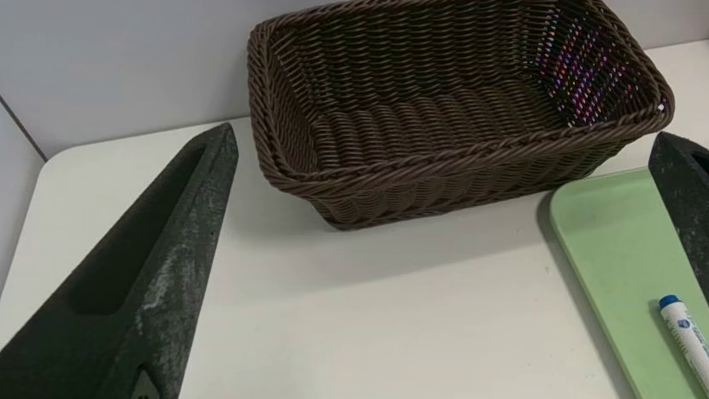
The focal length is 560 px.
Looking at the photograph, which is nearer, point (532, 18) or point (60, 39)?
point (60, 39)

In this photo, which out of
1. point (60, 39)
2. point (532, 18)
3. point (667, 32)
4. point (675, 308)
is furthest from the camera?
point (667, 32)

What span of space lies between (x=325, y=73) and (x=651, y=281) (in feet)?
1.049

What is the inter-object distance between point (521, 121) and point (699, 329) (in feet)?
0.733

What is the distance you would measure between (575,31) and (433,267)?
0.807 feet

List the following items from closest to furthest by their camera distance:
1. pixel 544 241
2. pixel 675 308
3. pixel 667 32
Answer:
pixel 675 308 → pixel 544 241 → pixel 667 32

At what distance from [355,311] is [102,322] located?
34.2 centimetres

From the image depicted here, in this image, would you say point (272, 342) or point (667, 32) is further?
point (667, 32)

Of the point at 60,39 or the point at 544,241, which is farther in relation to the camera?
the point at 60,39

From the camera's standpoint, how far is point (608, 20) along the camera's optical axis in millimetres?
433

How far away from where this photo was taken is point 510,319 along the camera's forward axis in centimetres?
39.0

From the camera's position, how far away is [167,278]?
0.086 meters

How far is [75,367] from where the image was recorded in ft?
0.229

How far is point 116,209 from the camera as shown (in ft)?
1.642

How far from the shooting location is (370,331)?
15.67 inches

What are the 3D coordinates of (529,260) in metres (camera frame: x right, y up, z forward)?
(0.133, -0.046, 0.417)

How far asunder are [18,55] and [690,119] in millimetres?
594

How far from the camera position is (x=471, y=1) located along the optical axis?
0.476 m

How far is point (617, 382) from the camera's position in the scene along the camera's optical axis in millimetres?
354

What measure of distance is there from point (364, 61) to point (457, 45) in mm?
88

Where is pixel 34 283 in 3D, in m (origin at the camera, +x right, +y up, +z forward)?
(-0.249, -0.065, 0.460)

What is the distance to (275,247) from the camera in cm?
45.4

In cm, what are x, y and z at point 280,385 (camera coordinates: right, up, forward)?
(-4.8, -12.2, 38.2)
